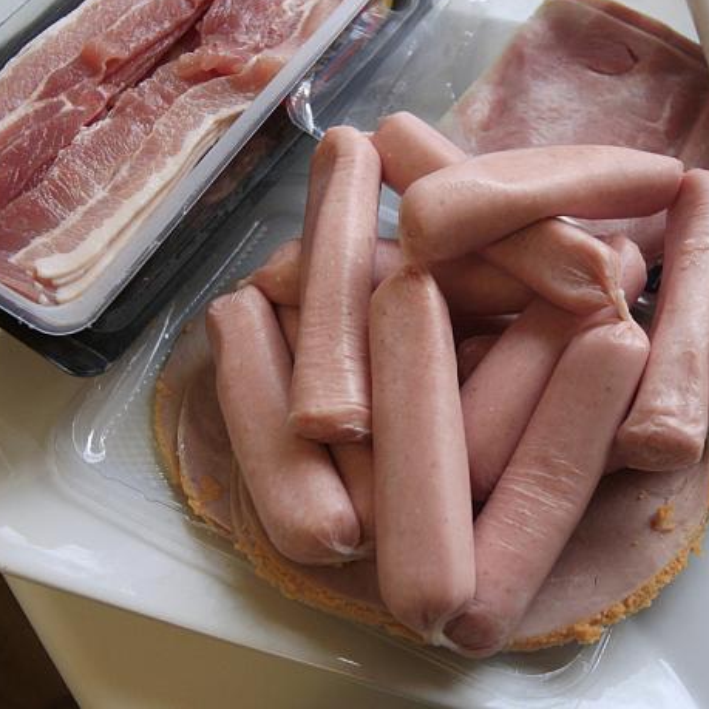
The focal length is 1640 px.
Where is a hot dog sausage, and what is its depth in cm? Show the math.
Location: (419, 456)
Opposite edges: (407, 267), (431, 641)
Size in the image = √((431 − 407)² + (641 − 267)²) = 375 px
Real size ≈ 9.6 cm
Depth = focal length × real size / size in the image = 1640 × 9.6 / 375 = 42.0 cm
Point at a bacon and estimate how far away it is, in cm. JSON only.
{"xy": [175, 113], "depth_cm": 49.5}
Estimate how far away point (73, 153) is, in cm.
49.3
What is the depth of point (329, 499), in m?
0.43
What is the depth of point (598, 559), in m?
0.45
